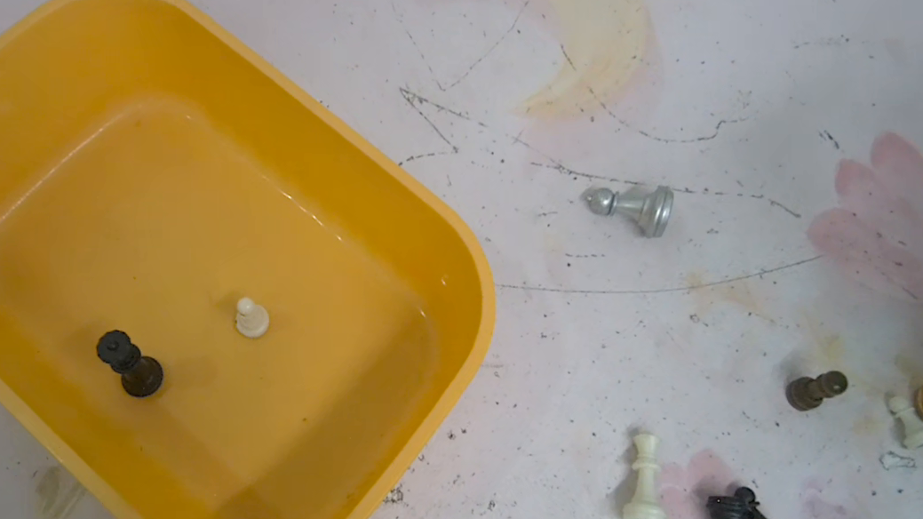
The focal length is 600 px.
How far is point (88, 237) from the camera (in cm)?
29.9
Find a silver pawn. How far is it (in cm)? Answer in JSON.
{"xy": [633, 205], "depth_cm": 31.8}
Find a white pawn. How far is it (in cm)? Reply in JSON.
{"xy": [250, 316], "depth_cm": 28.1}
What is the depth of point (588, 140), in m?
0.34
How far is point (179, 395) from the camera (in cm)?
27.9
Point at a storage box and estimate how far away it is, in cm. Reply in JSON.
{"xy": [83, 126], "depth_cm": 30.6}
